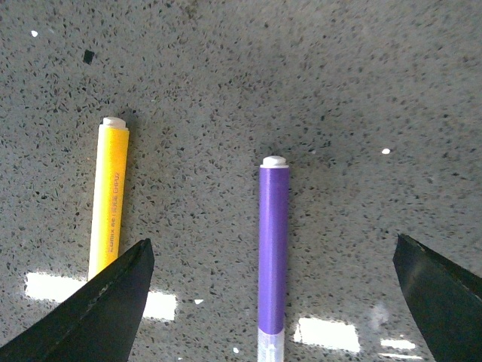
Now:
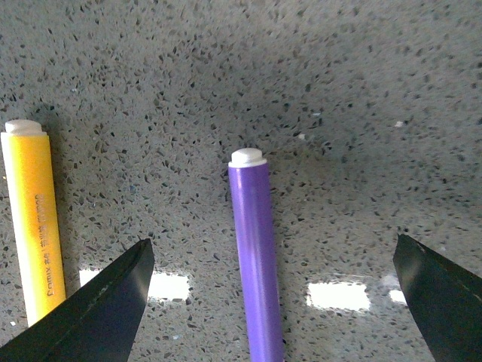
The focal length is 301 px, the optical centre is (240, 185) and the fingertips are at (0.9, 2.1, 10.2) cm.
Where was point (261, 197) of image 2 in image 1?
[282, 191]
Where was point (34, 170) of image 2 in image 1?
[115, 153]
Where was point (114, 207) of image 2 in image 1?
[167, 190]
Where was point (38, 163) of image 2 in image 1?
[119, 149]
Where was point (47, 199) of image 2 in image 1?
[120, 177]
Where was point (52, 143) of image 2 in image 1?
[130, 137]
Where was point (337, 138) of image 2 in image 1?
[340, 156]
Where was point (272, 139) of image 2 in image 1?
[292, 152]
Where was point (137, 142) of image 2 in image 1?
[193, 143]
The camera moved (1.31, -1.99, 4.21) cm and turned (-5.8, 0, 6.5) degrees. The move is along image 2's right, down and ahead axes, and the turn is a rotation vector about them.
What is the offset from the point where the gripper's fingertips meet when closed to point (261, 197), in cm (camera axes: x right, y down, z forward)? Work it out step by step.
In image 1: (282, 191)
Lens distortion: small
With the camera's turn undone = (282, 191) rotated by (5.8, 0, -6.5) degrees = (281, 156)
Disparity in y = 156 - 197 = -41 px
Pixels from centre = 156 - 185 = -29 px
Depth = (focal length × move down - pixels from centre × move ahead) / disparity = (301 × (-1.99) - (-29) × 4.21) / (-41) = (-598.99 - (-122.09)) / (-41) = -476.9 / (-41) = 11.6 cm
Right of the camera = (x - centre x) × depth / focal length = (261 - 240) × 11.6 / 301 = 0.8 cm
Down from the camera = (y - centre y) × depth / focal length = (197 - 185) × 11.6 / 301 = 0.5 cm
Offset = (right, down, depth) - fingertips = (0.8, 0.5, 11.6) - (0.9, 2.1, 10.2) = (-0.1, -1.6, 1.4) cm
Would closing now pinch that exact spot? no
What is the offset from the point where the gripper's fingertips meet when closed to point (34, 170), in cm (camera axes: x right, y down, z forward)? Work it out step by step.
In image 1: (115, 153)
Lens distortion: small
With the camera's turn undone = (115, 153) rotated by (5.8, 0, -6.5) degrees = (109, 136)
Disparity in x = 109 - 34 = 75 px
Pixels from centre = 109 - 240 = -131 px
Depth = (focal length × move right - pixels from centre × move ahead) / disparity = (301 × 1.31 - (-131) × 4.21) / 75 = (394.31 - (-551.51)) / 75 = 945.82 / 75 = 12.6 cm
Right of the camera ≈ -8.8 cm
Down from the camera ≈ -0.6 cm
Offset = (right, down, depth) - fingertips = (-8.8, -0.6, 12.6) - (0.9, 2.1, 10.2) = (-9.7, -2.7, 2.4) cm
Would closing now pinch that exact spot? no
